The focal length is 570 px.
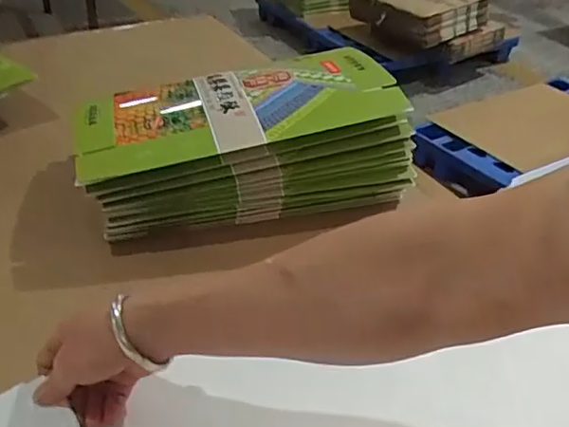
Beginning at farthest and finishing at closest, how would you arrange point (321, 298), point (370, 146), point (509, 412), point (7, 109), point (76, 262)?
point (7, 109) → point (370, 146) → point (76, 262) → point (509, 412) → point (321, 298)

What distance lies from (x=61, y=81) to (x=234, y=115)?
73.5 cm

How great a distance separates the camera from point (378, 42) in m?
2.81

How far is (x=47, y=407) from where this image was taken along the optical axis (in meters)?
0.43

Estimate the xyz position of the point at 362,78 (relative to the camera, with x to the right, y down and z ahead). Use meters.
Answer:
(0.096, -0.166, 0.699)

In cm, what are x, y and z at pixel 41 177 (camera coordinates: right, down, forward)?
(-30.5, -4.5, 71.5)

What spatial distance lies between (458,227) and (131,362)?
0.24 metres

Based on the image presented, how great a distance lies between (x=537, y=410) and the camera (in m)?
0.47

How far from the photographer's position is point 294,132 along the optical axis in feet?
2.05

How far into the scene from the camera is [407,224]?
319mm

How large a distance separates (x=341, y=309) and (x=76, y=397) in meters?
0.24

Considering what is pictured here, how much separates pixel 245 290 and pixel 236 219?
0.35 meters

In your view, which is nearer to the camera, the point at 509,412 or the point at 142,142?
the point at 509,412

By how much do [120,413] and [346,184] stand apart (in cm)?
38.3

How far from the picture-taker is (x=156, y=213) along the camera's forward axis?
0.64 metres

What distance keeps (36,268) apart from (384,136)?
419 mm

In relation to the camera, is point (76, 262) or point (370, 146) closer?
point (76, 262)

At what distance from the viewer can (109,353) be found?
385mm

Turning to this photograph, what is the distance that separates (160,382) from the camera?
473mm

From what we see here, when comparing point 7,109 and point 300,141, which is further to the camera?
point 7,109

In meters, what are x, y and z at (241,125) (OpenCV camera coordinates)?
(-0.048, -0.098, 0.637)

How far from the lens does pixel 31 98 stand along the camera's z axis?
86.5 centimetres

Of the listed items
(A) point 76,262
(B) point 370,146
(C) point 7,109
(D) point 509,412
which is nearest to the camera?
(D) point 509,412
